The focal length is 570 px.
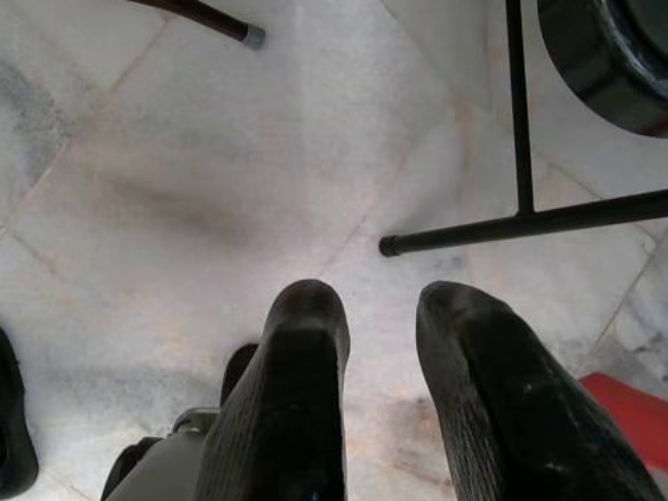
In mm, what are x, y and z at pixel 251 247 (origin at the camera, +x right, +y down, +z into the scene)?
(-96, -4, 650)

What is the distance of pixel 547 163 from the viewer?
703 millimetres

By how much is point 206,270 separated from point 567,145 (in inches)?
18.38

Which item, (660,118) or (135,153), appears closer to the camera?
(660,118)

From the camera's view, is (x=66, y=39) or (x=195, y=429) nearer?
(x=195, y=429)

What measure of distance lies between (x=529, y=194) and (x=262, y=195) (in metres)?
0.30

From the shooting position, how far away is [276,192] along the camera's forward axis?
2.154 ft

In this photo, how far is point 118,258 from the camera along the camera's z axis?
634mm

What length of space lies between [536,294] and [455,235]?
18.3 cm

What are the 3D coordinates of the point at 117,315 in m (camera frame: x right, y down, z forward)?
(-0.245, 0.074, 0.630)

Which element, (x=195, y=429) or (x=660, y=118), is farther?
(x=195, y=429)

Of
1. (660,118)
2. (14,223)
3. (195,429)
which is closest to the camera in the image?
(660,118)

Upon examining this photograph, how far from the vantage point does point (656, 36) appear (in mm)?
267

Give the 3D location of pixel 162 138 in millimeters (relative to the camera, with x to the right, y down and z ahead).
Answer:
(-198, -129, 647)

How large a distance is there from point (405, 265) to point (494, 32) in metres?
0.31

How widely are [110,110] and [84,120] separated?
3.2 centimetres

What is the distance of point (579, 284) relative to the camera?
2.277 ft

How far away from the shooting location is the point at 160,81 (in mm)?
651

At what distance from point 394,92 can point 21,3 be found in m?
0.44

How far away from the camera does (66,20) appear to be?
645 millimetres

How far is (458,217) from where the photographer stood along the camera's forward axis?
2.225 ft

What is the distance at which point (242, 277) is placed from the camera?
647 millimetres

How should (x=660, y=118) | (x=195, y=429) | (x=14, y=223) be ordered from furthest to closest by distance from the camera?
(x=14, y=223) → (x=195, y=429) → (x=660, y=118)
